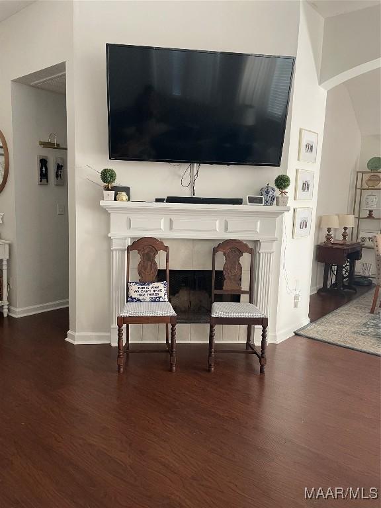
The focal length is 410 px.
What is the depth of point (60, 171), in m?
4.598
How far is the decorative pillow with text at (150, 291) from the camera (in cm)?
338.1
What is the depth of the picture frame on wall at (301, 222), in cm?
401.2
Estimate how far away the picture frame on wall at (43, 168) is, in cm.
444.1
